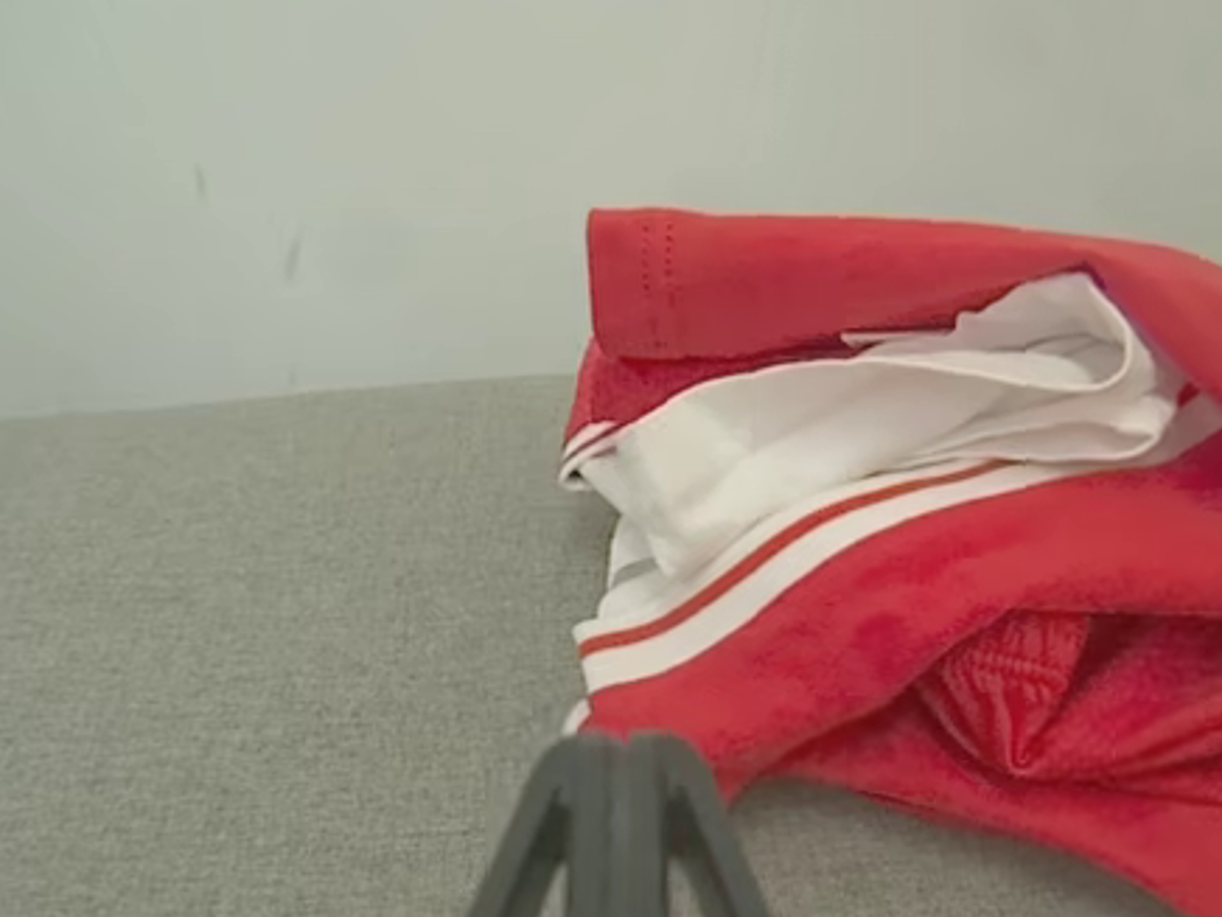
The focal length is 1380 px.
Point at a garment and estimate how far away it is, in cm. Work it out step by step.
Position in the image: (1060, 567)
Opposite edges: (1016, 833), (1111, 243)
Apparent size = sqrt((1111 - 1016)^2 + (833 - 243)^2) = 598 px
Physical size: about 11.4 cm
Distance = focal length * physical size / apparent size = 1380 * 11.4 / 598 = 26.3 cm
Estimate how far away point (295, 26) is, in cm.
55.4
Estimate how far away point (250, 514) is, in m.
0.387
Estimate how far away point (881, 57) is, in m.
0.576
